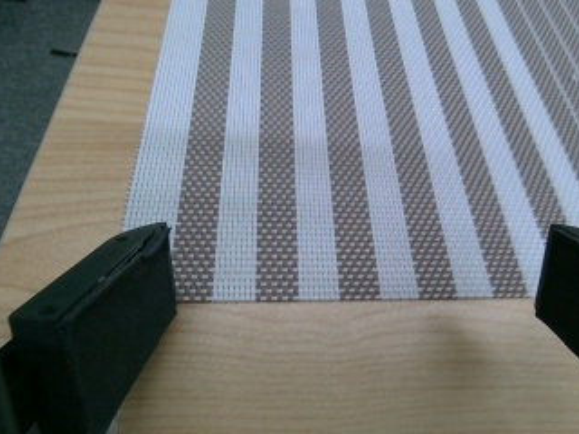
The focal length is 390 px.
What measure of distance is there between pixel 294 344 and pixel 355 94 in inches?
3.68

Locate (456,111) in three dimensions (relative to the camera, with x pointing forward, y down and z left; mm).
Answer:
(146, -41, -64)

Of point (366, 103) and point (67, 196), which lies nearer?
point (67, 196)

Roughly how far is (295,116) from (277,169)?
0.024 metres

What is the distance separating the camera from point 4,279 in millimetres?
105

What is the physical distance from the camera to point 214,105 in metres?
0.138

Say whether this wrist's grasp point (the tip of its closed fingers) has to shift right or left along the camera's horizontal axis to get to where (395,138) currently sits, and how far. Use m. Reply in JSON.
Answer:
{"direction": "right", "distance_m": 0.019}

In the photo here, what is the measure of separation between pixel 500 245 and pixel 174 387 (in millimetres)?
101

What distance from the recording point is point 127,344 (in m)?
0.072

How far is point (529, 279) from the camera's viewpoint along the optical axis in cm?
11.3

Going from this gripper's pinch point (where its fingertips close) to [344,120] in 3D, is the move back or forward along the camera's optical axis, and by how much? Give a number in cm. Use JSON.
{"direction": "forward", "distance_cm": 2.7}

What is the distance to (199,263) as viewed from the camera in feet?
0.361

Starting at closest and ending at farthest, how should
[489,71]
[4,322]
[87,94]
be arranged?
[4,322] → [87,94] → [489,71]

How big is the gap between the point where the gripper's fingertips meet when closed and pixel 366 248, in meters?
0.005

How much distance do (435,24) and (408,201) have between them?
9.8cm

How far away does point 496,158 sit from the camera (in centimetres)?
13.6

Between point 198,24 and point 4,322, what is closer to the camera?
point 4,322

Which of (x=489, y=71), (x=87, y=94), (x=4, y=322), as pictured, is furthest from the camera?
(x=489, y=71)

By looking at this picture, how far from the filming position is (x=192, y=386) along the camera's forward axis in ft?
0.314

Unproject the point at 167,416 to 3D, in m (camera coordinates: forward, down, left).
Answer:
(0.093, 0.046, 0.028)

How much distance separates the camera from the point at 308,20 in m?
0.165

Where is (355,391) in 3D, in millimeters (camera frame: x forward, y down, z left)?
(97, 44, -17)

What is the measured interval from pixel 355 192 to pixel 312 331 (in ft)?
0.151

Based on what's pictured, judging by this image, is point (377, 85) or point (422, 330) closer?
point (422, 330)

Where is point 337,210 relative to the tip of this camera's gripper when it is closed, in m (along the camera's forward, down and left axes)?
(0.008, -0.010, 0.004)

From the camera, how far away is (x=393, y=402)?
0.096 meters

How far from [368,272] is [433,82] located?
0.088m
